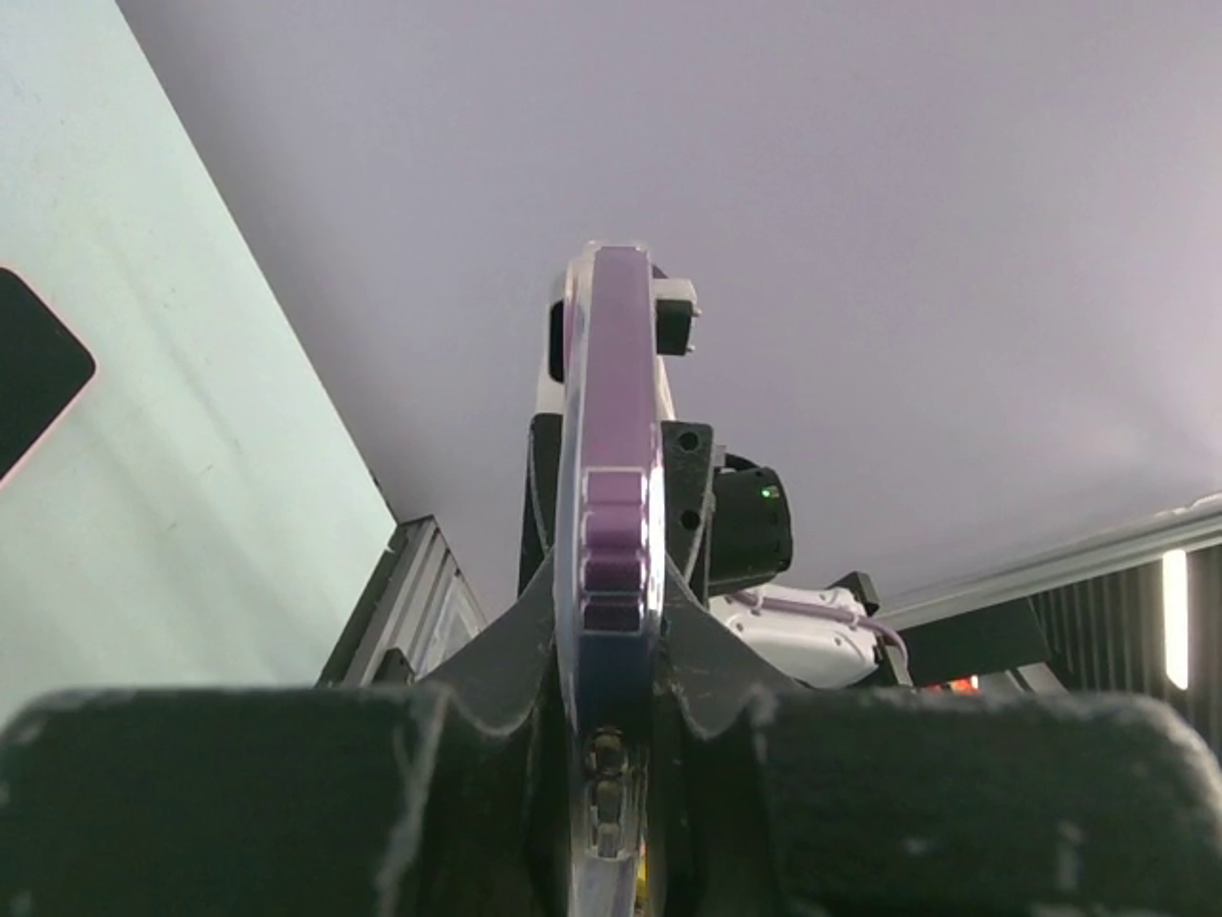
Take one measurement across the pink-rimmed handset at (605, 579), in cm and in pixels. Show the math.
True size: about 1.2 cm
Opposite edges: (557, 578), (663, 582)
Apparent size = sqrt((663 - 557)^2 + (582 - 578)^2) = 106 px
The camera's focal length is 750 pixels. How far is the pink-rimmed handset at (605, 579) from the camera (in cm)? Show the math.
Distance from the camera = focal length * true size / apparent size = 750 * 1.2 / 106 = 8.5 cm
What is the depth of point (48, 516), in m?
0.380
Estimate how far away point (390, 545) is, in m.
0.766
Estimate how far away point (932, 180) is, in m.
0.719
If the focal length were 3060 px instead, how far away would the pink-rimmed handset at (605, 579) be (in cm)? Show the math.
Distance from the camera = focal length * true size / apparent size = 3060 * 1.2 / 106 = 34.6 cm
